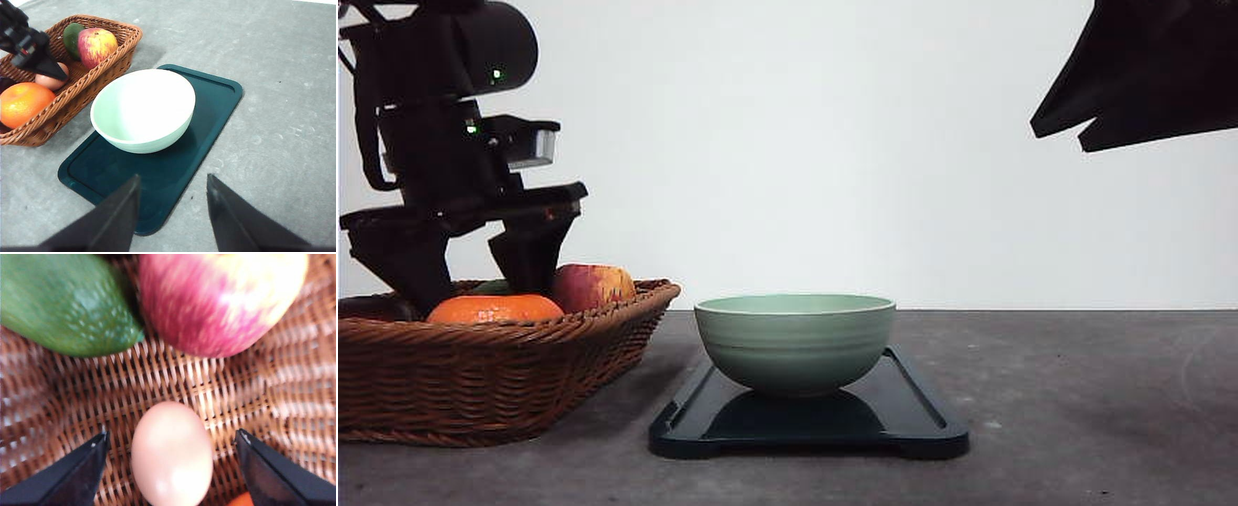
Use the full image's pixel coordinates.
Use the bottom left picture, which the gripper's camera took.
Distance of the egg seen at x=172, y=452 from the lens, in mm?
111
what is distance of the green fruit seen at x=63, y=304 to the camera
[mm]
96
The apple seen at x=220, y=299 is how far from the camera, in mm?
83
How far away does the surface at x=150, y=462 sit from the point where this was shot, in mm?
112
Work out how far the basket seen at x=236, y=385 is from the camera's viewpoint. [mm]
156
